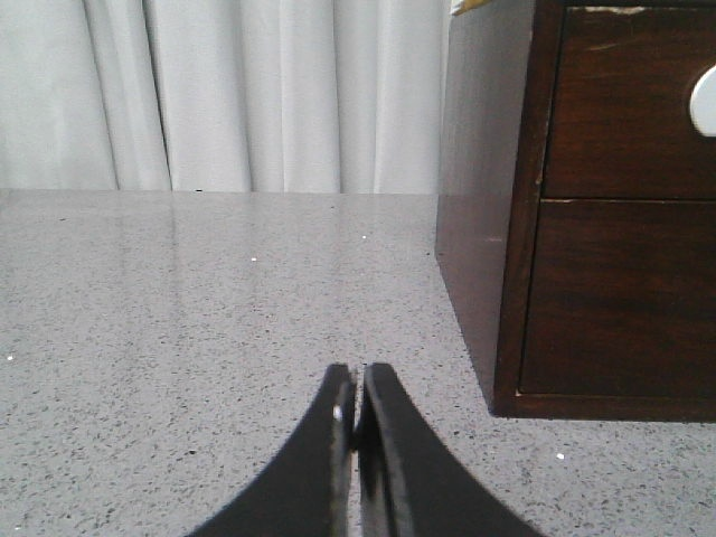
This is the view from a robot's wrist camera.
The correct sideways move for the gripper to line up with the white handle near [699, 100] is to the right.
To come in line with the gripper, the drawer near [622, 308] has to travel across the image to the left.
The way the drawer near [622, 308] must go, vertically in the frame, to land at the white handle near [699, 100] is up.
